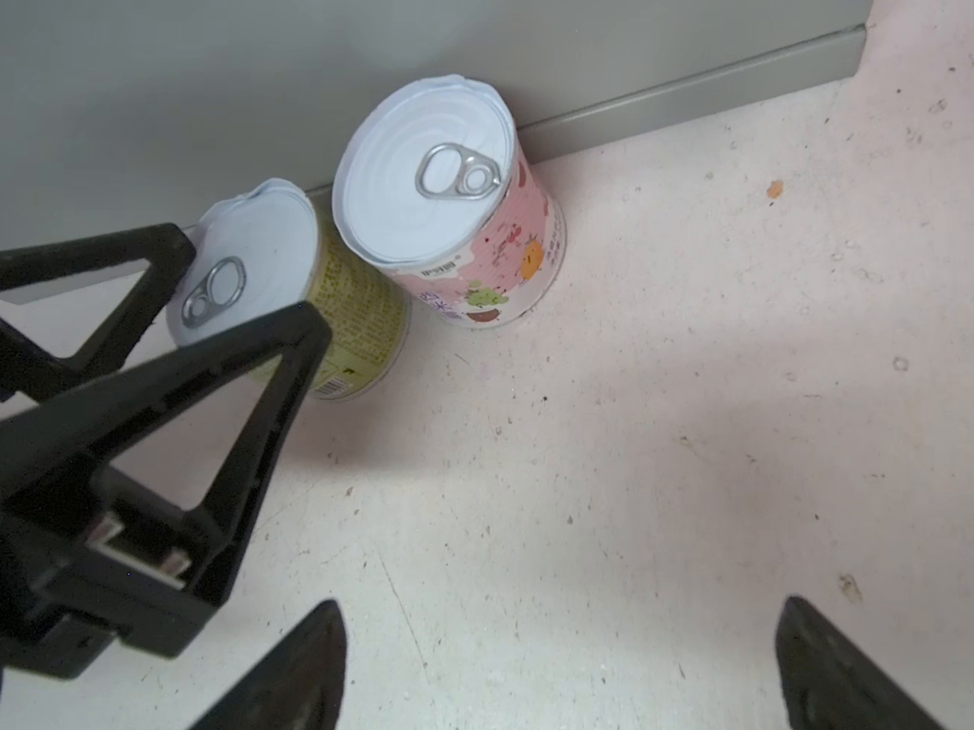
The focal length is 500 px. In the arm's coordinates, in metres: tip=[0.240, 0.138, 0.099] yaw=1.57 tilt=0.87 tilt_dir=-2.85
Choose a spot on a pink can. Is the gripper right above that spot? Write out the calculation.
Pink can: at (446, 211)
Spot straight below the gripper: (632, 586)
Error right in the image ~ -0.046 m
Error up in the image ~ 0.115 m
Image right, in the arm's axes = (cos(yaw), sin(yaw)) = (cos(1.57), sin(1.57)) = (0.001, 1.000)
Image up, in the arm's axes = (-sin(yaw), cos(yaw)) = (-1.000, 0.001)
Move = error right * image right + error up * image up = -0.046 * (0.001, 1.000) + 0.115 * (-1.000, 0.001) = (-0.115, -0.046) m
Target = tip + move = (0.240, 0.138) + (-0.115, -0.046) = (0.125, 0.092) m
Length of the move = sqrt((-0.115)**2 + (-0.046)**2) = 0.124 m
Lined up (within 0.02 m)? 0.124 >= 0.02, so no
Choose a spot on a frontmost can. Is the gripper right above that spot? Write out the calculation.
Frontmost can: at (274, 258)
Spot straight below the gripper: (632, 586)
Error right in the image ~ -0.120 m
Error up in the image ~ 0.111 m
Image right, in the arm's axes = (cos(yaw), sin(yaw)) = (cos(1.57), sin(1.57)) = (0.001, 1.000)
Image up, in the arm's axes = (-sin(yaw), cos(yaw)) = (-1.000, 0.001)
Move = error right * image right + error up * image up = -0.120 * (0.001, 1.000) + 0.111 * (-1.000, 0.001) = (-0.111, -0.120) m
Target = tip + move = (0.240, 0.138) + (-0.111, -0.120) = (0.129, 0.018) m
Length of the move = sqrt((-0.111)**2 + (-0.120)**2) = 0.163 m
Lined up (within 0.02 m)? 0.163 >= 0.02, so no
